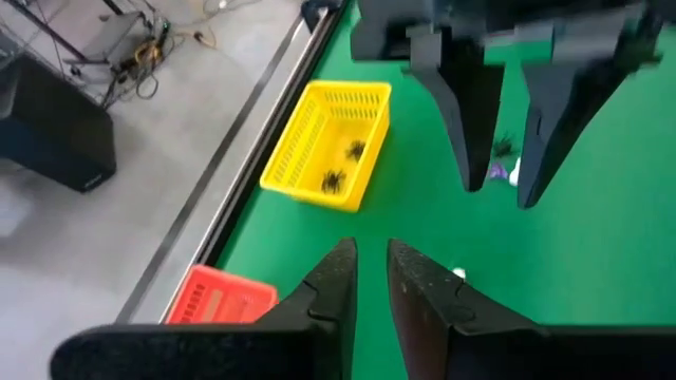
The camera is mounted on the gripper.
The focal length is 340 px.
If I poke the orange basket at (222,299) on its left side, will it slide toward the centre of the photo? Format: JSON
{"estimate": "yes"}

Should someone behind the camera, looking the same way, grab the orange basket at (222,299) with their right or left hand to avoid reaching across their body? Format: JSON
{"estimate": "left"}

